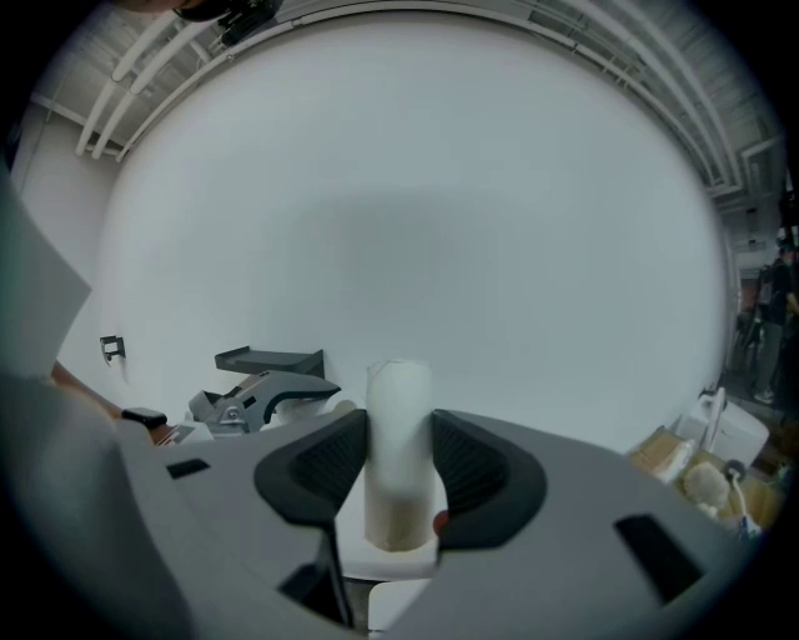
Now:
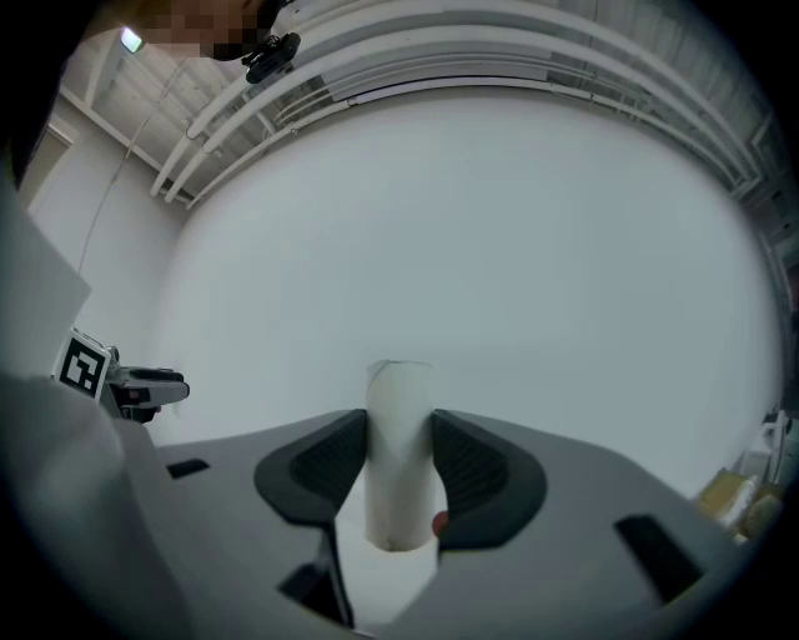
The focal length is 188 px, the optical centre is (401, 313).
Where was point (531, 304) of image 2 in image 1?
[449, 211]
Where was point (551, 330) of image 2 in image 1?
[470, 241]
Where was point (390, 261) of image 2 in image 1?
[297, 170]
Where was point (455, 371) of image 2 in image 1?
[357, 282]
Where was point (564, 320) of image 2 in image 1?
[488, 233]
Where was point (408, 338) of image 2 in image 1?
[309, 248]
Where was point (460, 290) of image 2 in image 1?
[368, 195]
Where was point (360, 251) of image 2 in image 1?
[269, 164]
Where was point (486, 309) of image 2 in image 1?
[395, 214]
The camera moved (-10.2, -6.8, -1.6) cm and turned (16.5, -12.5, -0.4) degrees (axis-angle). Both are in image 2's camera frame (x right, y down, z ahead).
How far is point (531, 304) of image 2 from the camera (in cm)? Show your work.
In image 1: (449, 211)
Lens distortion: too large to triangulate
Depth by eye ≈ 32.4 cm
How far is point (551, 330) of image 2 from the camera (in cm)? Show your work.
In image 1: (470, 241)
Lens distortion: too large to triangulate
Depth by eye ≈ 30.3 cm
